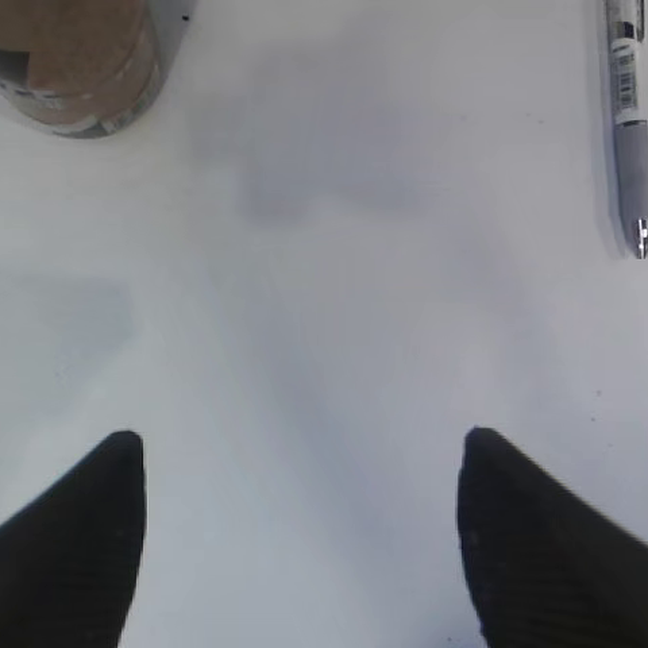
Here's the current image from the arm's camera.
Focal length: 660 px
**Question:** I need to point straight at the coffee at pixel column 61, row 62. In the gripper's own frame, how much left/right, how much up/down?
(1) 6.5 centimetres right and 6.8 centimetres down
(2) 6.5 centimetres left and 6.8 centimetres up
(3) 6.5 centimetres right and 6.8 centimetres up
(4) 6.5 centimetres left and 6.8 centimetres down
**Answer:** (2) 6.5 centimetres left and 6.8 centimetres up

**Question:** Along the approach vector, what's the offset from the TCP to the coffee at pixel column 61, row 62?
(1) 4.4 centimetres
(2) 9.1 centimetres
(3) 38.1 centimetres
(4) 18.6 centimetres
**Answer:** (2) 9.1 centimetres

